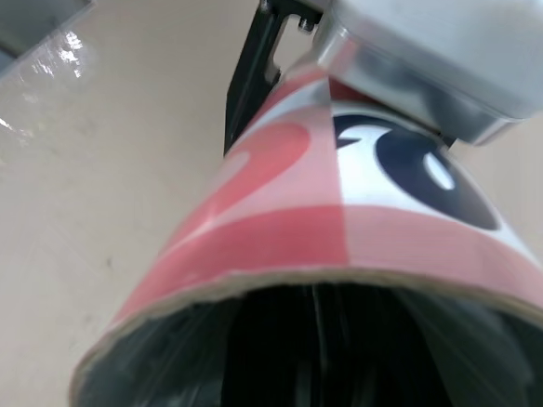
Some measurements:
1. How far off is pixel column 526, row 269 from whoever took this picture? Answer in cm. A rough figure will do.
5 centimetres
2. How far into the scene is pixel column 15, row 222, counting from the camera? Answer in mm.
176 millimetres
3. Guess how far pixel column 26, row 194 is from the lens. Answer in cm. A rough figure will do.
18 centimetres
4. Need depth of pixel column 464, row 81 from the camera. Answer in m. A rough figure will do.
0.07 metres
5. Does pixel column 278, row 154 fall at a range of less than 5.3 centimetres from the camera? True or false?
False
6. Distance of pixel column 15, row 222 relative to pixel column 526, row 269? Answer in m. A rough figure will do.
0.20 metres
